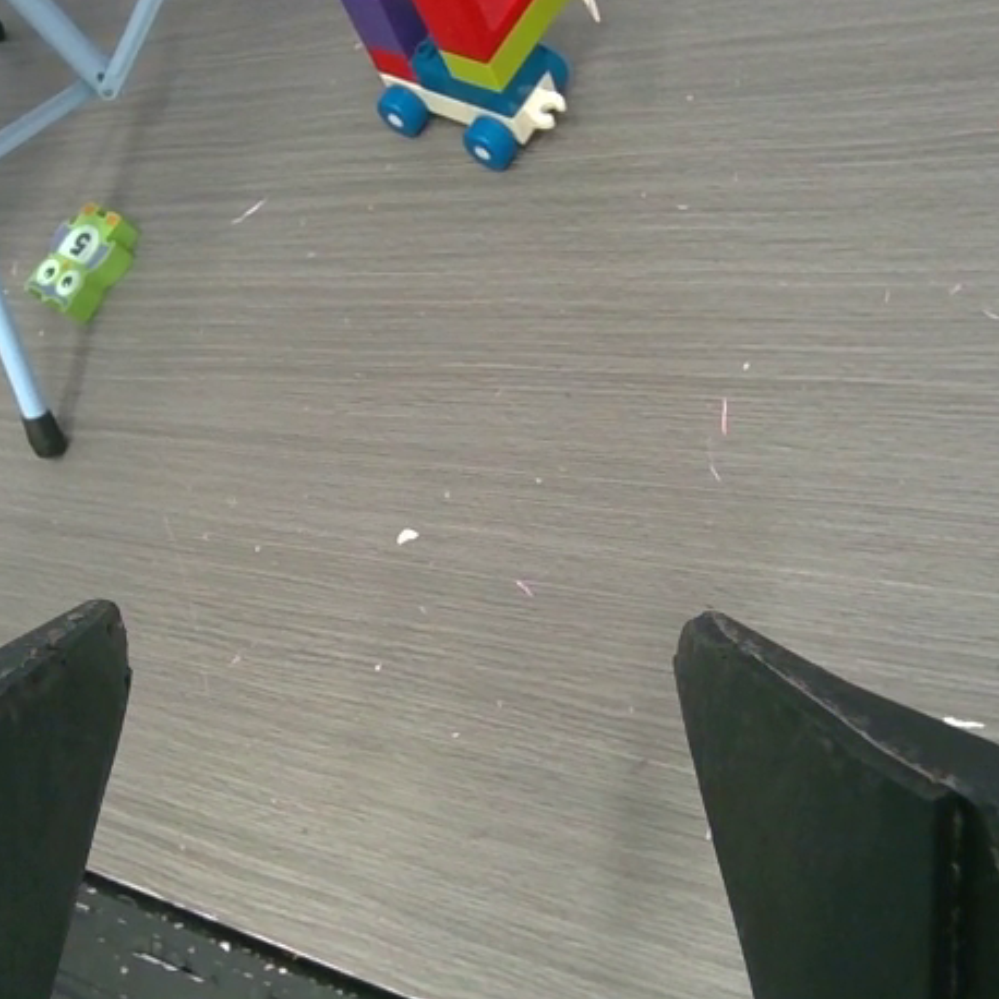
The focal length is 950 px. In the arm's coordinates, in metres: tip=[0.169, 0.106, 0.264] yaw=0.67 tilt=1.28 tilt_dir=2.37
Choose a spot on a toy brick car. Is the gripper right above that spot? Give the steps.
Toy brick car: pixel (465, 46)
Where the gripper would land: (666, 782)
Offset right in the image ≈ -0.047 m
Offset up in the image ≈ 0.324 m
Image right, in the arm's axes = (cos(yaw), sin(yaw)) = (cos(0.67), sin(0.67)) = (0.784, 0.621)
Image up, in the arm's axes = (-sin(yaw), cos(yaw)) = (-0.621, 0.784)
Move = offset right × image right + offset up × image up = -0.047 × (0.784, 0.621) + 0.324 × (-0.621, 0.784) = (-0.238, 0.225) m
Goal = tip + move = (0.169, 0.106) + (-0.238, 0.225) = (-0.069, 0.331) m
Length of the move = √((-0.238)² + 0.225²) = 0.328 m
Lined up (within 0.02 m)? 0.328 ≥ 0.02, so no
